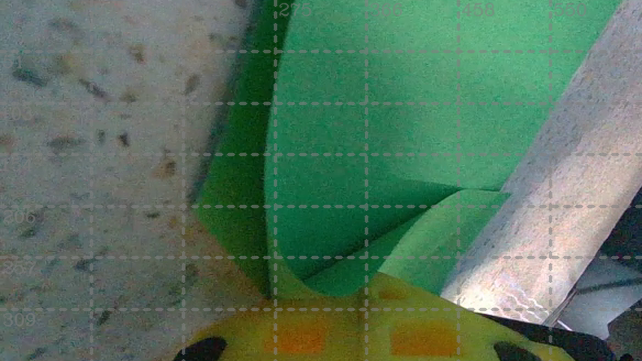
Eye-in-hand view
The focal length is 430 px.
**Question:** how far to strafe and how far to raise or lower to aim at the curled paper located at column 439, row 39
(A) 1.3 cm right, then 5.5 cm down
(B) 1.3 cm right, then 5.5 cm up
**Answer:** (B)

